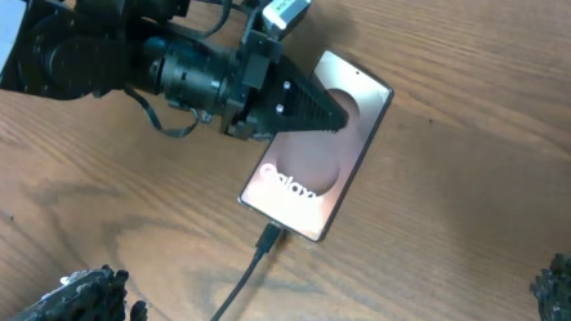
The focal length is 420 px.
foreground pick, the surface at (218, 128) vs the surface at (516, 218)	the surface at (516, 218)
the surface at (342, 281) distance from lens	0.333 m
distance from the surface at (18, 227) to the surface at (342, 281)	0.329 m
